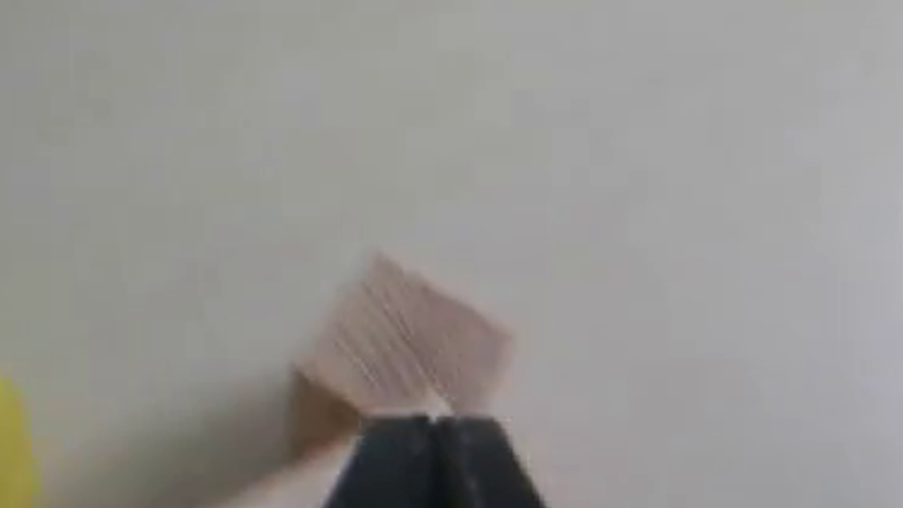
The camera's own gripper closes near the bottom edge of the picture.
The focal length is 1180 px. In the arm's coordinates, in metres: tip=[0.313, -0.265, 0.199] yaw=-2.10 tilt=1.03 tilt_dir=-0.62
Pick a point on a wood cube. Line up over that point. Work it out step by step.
Wood cube: at (400, 345)
Going straight down, the gripper lands: below the picture
Error right in the picture ≈ 0.018 m
Error up in the picture ≈ 0.124 m
Picture right, in the arm's axes = (cos(yaw), sin(yaw)) = (cos(-2.10), sin(-2.10)) = (-0.505, -0.863)
Picture up, in the arm's axes = (-sin(yaw), cos(yaw)) = (0.863, -0.505)
Move = error right * picture right + error up * picture up = 0.018 * (-0.505, -0.863) + 0.124 * (0.863, -0.505) = (0.098, -0.078) m
Goal = tip + move = (0.313, -0.265) + (0.098, -0.078) = (0.411, -0.343) m
Length of the move = sqrt(0.098^2 + (-0.078)^2) = 0.125 m
Lined up before the move (within 0.02 m)? 0.125 >= 0.02, so no
